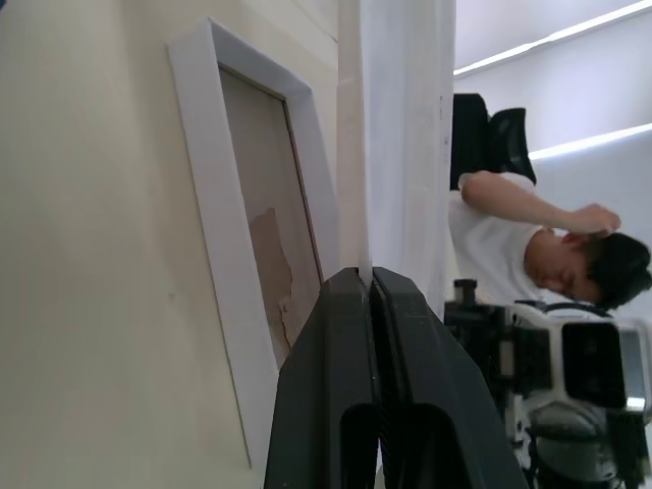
[request] Checking: how far is the spot at pixel column 134, row 35 from my camera right now (m)? Tell me briefly.
[reply] Somewhere near 0.149 m.
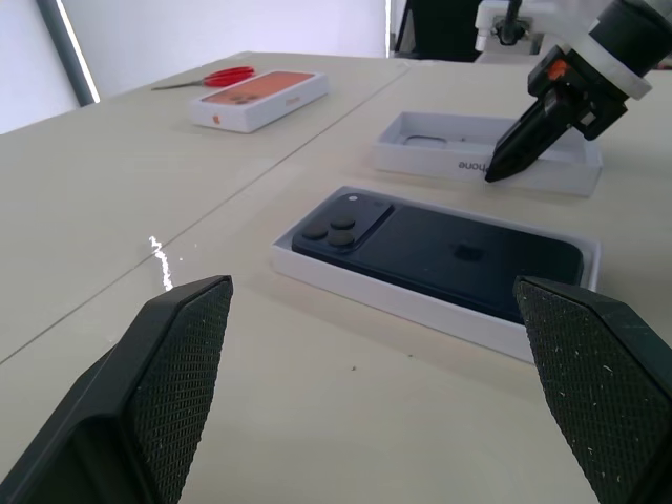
[request] Checking: how far is the white cardboard lid seen at column 478, row 158 from my camera right now (m)? Tell me briefly.
[reply] Somewhere near 0.336 m.
